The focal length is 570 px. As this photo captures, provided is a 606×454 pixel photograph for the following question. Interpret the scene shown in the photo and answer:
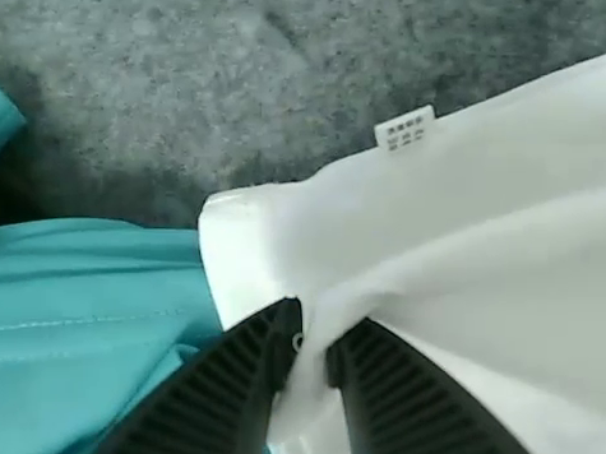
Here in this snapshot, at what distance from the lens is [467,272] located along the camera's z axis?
13.4cm

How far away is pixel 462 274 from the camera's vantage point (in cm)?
13.5

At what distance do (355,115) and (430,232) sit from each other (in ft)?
0.137

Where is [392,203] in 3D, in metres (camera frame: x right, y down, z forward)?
(0.022, -0.006, 0.139)

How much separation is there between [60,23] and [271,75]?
7.0 centimetres

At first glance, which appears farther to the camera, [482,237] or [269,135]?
[269,135]

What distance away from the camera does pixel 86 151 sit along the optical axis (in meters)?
0.180

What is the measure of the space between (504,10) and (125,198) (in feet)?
0.392

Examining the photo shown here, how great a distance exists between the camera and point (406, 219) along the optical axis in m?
0.138

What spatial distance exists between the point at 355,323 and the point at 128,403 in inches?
2.29

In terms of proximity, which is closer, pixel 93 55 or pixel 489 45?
pixel 489 45

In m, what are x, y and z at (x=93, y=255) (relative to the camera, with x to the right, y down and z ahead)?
(-0.050, 0.007, 0.143)

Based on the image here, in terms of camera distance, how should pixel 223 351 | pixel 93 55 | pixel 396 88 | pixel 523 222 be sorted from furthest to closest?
pixel 93 55 → pixel 396 88 → pixel 523 222 → pixel 223 351

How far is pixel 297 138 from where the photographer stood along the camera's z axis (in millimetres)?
162

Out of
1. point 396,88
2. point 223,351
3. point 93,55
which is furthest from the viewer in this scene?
point 93,55

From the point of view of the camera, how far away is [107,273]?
14.1 cm

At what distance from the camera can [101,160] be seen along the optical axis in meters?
0.179

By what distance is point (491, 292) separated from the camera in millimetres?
135

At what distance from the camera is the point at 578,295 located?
0.132 m

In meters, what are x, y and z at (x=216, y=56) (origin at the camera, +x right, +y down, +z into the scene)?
(-0.025, -0.049, 0.168)

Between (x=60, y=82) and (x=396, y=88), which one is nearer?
(x=396, y=88)

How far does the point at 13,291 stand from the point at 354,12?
11.0cm

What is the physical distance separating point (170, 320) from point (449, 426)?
76 mm
